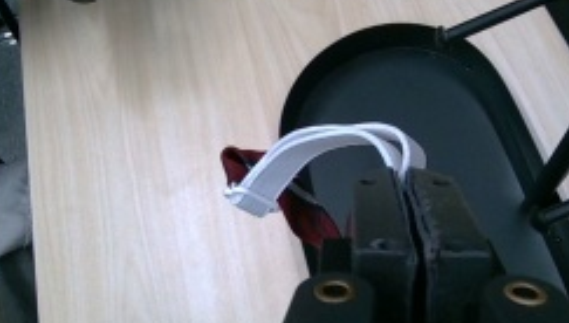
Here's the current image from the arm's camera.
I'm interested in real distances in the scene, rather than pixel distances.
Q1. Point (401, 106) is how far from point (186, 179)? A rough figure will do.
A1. 6 inches

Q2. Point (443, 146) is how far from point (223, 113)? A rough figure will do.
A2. 7 inches

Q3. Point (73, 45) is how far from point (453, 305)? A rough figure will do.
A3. 18 inches

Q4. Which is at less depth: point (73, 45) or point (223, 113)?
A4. point (223, 113)

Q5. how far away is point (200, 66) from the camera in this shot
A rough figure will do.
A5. 16 inches

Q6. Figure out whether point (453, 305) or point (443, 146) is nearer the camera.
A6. point (453, 305)

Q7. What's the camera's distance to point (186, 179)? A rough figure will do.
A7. 15 inches

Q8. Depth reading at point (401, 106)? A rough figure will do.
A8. 14 inches

